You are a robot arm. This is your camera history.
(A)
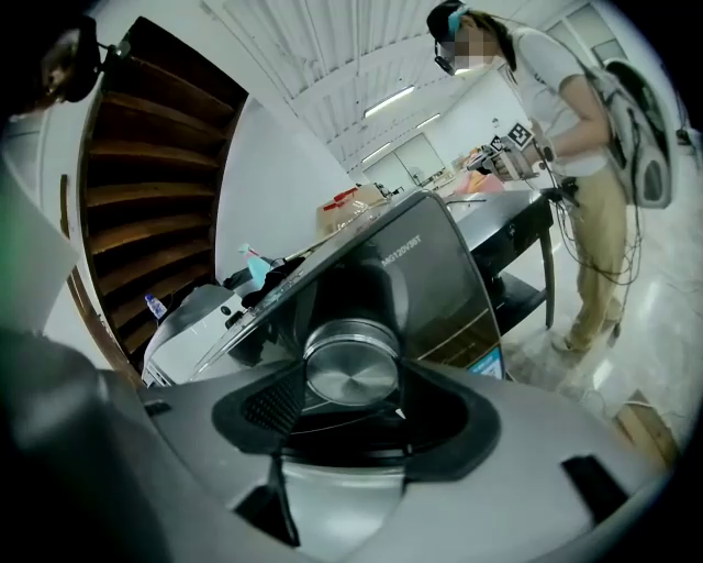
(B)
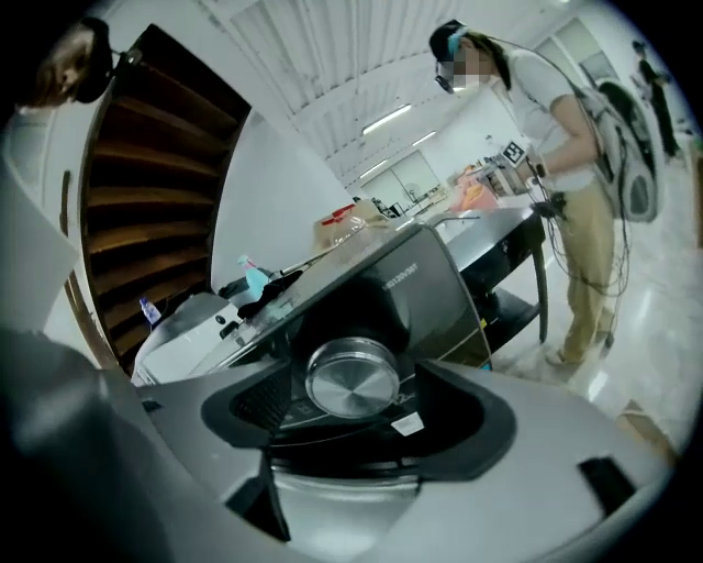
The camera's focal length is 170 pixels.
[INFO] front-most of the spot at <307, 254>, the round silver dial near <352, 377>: The round silver dial near <352, 377>.
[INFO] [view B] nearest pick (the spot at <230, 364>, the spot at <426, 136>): The spot at <230, 364>.
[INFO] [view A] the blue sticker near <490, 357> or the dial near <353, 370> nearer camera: The dial.
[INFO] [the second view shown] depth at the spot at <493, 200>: 184 centimetres.
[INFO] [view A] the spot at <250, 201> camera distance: 137 centimetres.
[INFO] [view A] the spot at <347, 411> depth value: 13 centimetres.
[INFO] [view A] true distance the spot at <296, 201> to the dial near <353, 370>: 162 centimetres.
